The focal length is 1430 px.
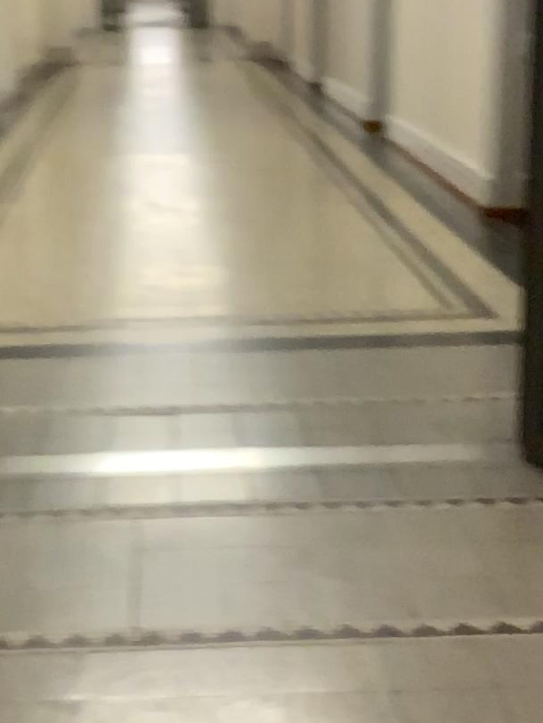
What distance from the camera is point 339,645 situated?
2.95 m

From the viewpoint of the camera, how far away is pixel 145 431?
13.7 feet

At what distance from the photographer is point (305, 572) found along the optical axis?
10.8 feet

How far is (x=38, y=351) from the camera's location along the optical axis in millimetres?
4910

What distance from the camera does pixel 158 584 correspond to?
321 centimetres
